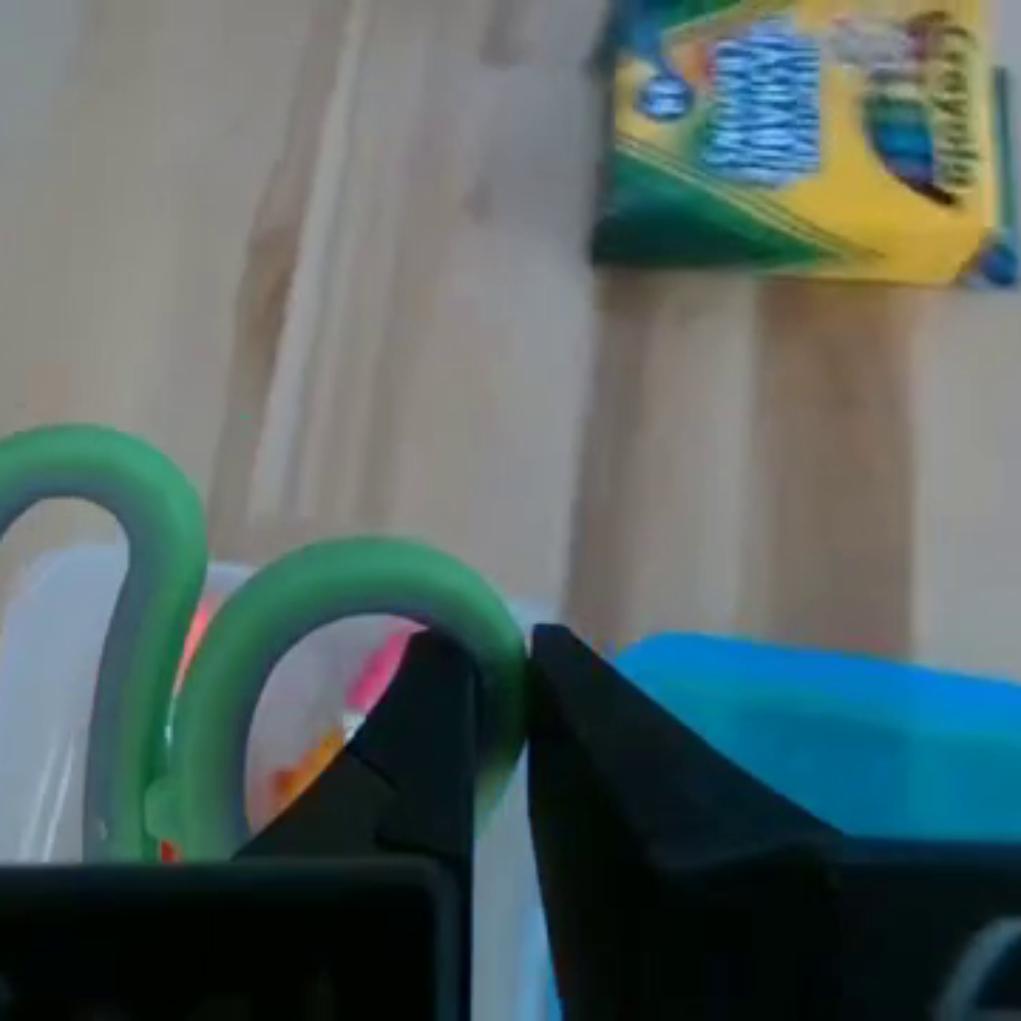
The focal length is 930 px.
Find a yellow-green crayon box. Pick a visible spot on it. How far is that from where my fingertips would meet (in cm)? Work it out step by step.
Where the fingertips would meet: at (497, 669), depth ≈ 10.9 cm
Yellow-green crayon box: at (801, 160), depth ≈ 24.2 cm
Forward = object depth - fingertip depth = 24.2 - 10.9 = 13.3 cm
Right of the fingertips ≈ 9.3 cm
Down from the fingertips ≈ -11.1 cm
Distance = sqrt(forward^2 + right^2 + down^2) = sqrt(13.3^2 + 9.3^2 + (-11.1)^2) = 19.7 cm
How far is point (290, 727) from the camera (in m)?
0.234
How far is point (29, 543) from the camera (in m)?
0.260
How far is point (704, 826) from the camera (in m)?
0.063
